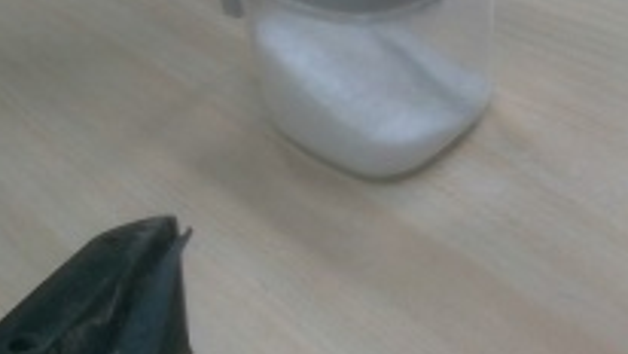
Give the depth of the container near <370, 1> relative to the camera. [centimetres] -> 18.3 centimetres
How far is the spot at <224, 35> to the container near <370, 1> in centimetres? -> 14.7 centimetres
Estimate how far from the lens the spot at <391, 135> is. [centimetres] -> 21.9 centimetres
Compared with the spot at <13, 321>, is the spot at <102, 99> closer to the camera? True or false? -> False
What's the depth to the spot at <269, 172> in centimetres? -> 24.4 centimetres
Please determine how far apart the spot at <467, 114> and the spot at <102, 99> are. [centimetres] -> 15.5 centimetres
